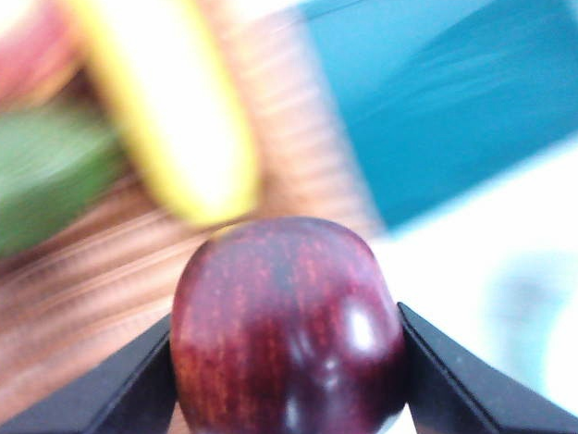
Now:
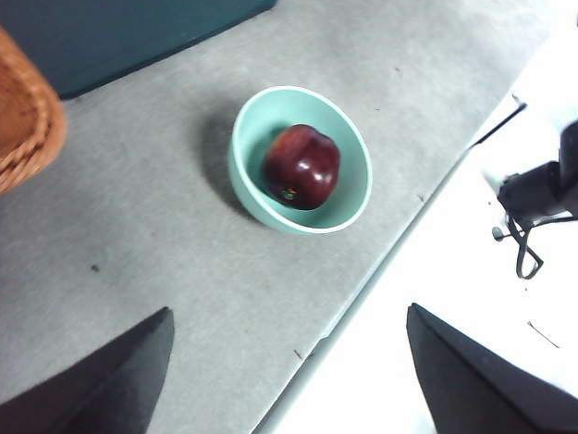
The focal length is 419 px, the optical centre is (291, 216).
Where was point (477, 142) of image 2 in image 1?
out of view
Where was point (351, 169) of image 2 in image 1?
out of view
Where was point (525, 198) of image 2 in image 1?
out of view
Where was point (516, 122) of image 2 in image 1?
out of view
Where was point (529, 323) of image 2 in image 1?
out of view
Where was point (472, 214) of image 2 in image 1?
out of view
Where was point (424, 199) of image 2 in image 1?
out of view
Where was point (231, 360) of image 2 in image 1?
out of view
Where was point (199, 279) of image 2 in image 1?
out of view
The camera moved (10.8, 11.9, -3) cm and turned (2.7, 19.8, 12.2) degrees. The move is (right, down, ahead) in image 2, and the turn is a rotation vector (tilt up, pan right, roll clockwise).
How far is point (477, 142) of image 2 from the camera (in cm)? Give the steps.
In image 1: out of view, so can't triangulate
Estimated depth: about 52.5 cm
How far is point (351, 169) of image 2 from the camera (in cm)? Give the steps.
In image 1: out of view, so can't triangulate
Estimated depth: about 35.5 cm
